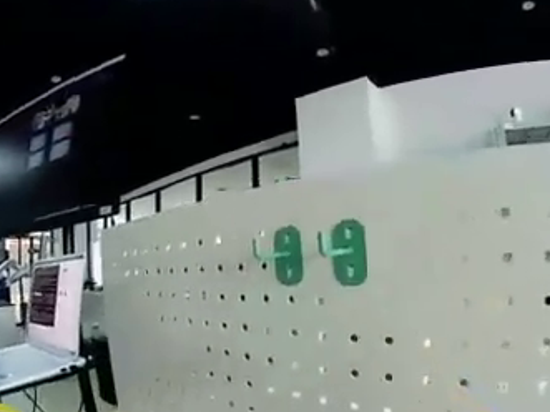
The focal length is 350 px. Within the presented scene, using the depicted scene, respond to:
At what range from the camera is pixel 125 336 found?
0.418m

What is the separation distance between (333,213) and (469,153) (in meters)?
0.102

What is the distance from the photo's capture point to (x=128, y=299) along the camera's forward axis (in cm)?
41.4

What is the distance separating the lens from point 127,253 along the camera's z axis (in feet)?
1.385

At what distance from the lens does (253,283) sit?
0.284 meters

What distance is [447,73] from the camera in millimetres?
2544

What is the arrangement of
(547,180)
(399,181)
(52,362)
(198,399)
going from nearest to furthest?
(547,180) → (399,181) → (198,399) → (52,362)

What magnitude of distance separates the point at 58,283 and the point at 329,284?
30.34 inches

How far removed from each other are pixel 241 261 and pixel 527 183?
225mm

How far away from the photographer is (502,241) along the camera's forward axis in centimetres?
17.2

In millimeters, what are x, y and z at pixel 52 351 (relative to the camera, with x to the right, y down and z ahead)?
(-553, 331, 681)

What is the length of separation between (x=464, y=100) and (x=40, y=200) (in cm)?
280.1

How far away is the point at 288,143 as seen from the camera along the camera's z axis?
3.822 metres

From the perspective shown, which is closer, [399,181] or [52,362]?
[399,181]

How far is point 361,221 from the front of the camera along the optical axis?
0.230 meters

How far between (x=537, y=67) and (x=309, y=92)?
2.052 metres

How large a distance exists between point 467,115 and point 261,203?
8.865ft

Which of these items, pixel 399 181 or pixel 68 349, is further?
pixel 68 349

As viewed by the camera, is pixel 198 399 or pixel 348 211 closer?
pixel 348 211

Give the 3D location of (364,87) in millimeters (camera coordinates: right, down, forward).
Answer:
(743, -1028, 2803)

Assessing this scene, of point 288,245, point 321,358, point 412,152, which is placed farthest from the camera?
point 412,152

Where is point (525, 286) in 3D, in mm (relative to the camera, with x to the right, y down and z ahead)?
(143, 40, 160)

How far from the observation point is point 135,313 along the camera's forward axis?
1.320 ft
